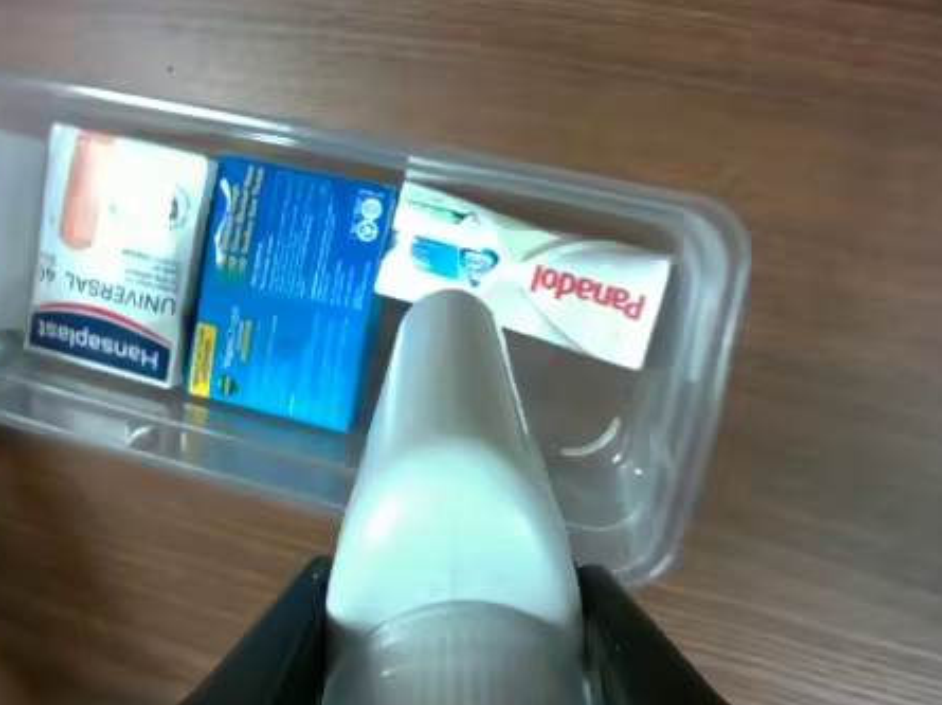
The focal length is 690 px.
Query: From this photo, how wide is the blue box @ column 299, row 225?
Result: I'd say 3.1 inches.
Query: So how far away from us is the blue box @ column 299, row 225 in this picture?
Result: The camera is 11.7 inches from the blue box @ column 299, row 225.
